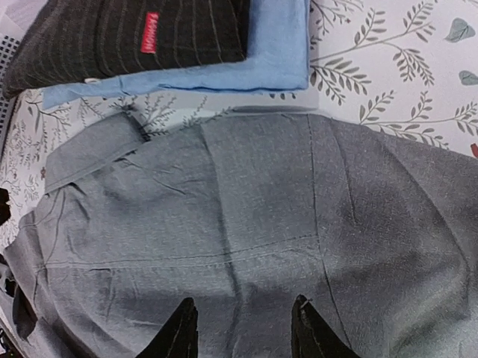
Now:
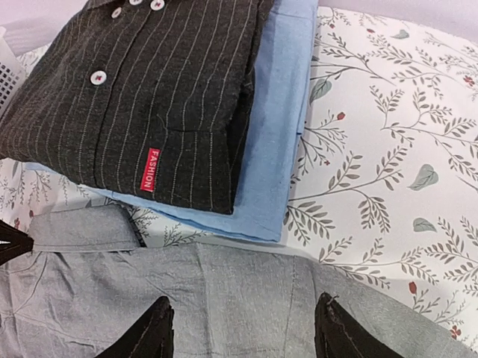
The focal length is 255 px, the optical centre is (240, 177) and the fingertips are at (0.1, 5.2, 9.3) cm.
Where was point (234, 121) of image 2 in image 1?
out of view
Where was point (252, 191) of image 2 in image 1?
[265, 40]
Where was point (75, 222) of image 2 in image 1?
[84, 144]
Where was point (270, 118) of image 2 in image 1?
out of view
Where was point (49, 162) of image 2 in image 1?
[53, 69]
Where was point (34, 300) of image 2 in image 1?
[59, 241]
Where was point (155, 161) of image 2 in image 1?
[155, 23]
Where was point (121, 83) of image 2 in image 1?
out of view
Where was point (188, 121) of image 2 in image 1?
out of view
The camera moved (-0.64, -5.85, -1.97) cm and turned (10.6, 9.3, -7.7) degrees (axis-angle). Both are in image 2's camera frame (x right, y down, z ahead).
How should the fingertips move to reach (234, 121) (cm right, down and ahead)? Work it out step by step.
Match in image 1: out of view, so can't triangulate
Depth by eye: about 14.1 cm
Right of the camera = (x - centre x) * depth / focal length = (234 - 240) * 14.1 / 255 = -0.3 cm
Down from the camera = (y - centre y) * depth / focal length = (121 - 177) * 14.1 / 255 = -3.1 cm
From the fingertips = (right, down, depth) - fingertips = (-0.3, -3.1, 14.1) - (0.1, 5.2, 9.3) = (-0.4, -8.3, 4.8) cm
Is that point where the fingertips would close? no
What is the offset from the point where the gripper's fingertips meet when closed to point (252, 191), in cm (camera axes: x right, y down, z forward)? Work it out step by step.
Match in image 1: (265, 40)
Lens distortion: too large to triangulate
Depth by eye: about 15.9 cm
Right of the camera = (x - centre x) * depth / focal length = (252 - 240) * 15.9 / 255 = 0.7 cm
Down from the camera = (y - centre y) * depth / focal length = (191 - 177) * 15.9 / 255 = 0.9 cm
From the fingertips = (right, down, depth) - fingertips = (0.7, 0.9, 15.9) - (0.1, 5.2, 9.3) = (0.6, -4.3, 6.6) cm
Is that point where the fingertips would close? no
